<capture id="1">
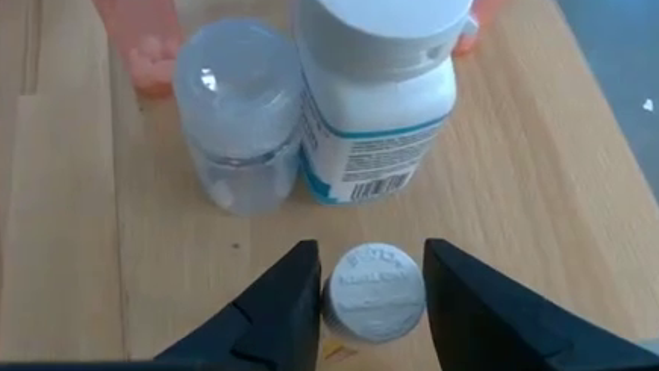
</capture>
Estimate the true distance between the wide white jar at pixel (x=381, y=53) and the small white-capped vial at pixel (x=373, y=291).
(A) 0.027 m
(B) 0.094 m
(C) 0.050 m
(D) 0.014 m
C
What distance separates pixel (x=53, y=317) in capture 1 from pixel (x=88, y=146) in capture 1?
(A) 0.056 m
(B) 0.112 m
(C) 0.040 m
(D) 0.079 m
B
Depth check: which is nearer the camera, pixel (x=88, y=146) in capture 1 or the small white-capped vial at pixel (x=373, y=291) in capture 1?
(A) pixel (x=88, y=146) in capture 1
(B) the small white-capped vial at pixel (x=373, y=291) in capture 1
B
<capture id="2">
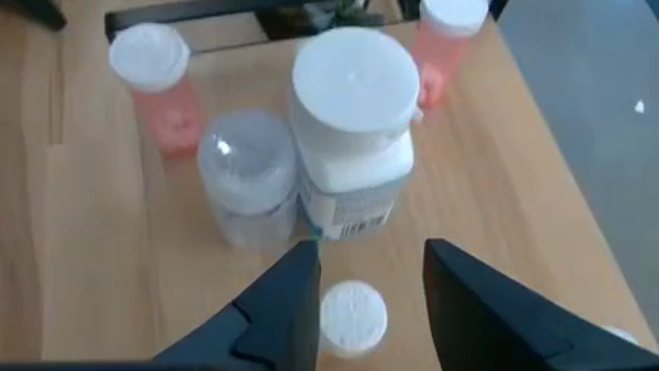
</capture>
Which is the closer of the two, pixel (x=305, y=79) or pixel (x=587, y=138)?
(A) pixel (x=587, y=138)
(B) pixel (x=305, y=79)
B
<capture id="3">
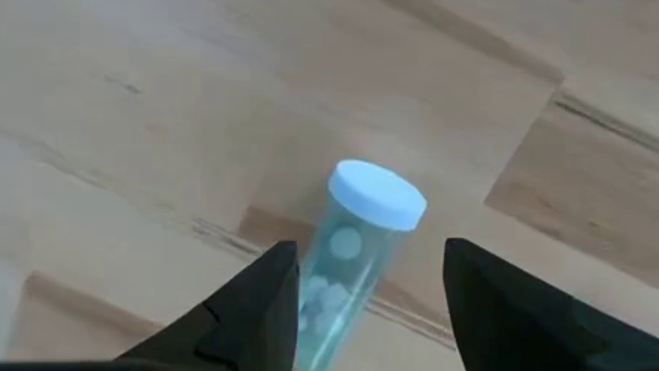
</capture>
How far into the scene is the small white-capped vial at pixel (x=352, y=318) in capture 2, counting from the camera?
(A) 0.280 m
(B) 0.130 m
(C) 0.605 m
B
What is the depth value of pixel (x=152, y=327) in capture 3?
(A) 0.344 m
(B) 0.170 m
B
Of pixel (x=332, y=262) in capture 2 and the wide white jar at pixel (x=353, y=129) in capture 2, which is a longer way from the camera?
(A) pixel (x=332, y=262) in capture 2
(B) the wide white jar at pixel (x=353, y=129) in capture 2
A
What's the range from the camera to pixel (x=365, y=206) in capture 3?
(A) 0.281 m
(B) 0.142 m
B
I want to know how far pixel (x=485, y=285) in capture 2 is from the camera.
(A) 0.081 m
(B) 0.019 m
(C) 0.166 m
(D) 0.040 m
A
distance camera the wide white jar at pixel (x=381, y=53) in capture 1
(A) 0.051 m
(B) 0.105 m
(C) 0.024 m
B
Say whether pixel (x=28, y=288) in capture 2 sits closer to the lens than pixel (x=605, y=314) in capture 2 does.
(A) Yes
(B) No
B
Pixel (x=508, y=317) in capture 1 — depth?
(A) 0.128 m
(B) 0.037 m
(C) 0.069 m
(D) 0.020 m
C
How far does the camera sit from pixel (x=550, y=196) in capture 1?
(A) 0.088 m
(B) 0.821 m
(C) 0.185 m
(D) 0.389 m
C
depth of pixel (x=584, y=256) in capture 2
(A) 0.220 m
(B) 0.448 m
A
